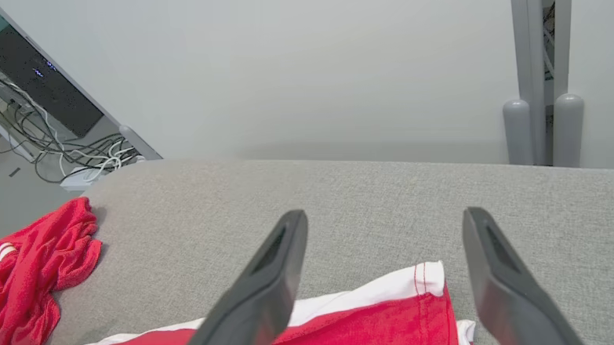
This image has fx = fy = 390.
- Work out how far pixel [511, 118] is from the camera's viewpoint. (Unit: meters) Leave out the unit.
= 0.533
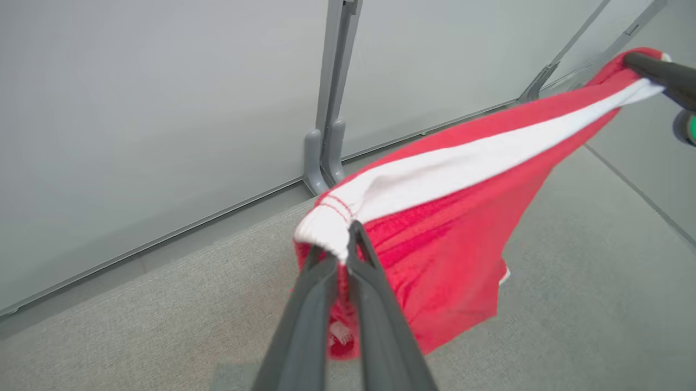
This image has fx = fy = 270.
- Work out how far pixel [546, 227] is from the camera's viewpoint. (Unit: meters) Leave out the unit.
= 0.441
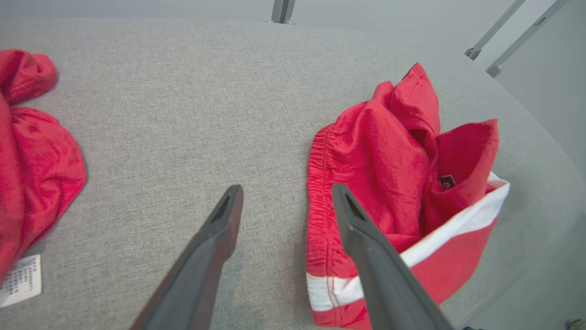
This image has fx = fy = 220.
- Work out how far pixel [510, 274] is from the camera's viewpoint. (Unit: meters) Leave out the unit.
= 0.231
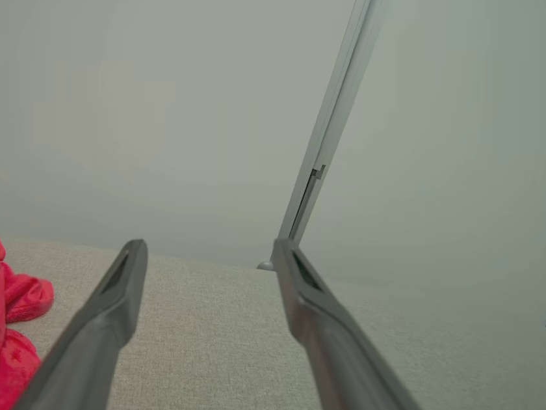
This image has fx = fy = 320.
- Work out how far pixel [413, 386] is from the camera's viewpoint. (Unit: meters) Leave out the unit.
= 0.328
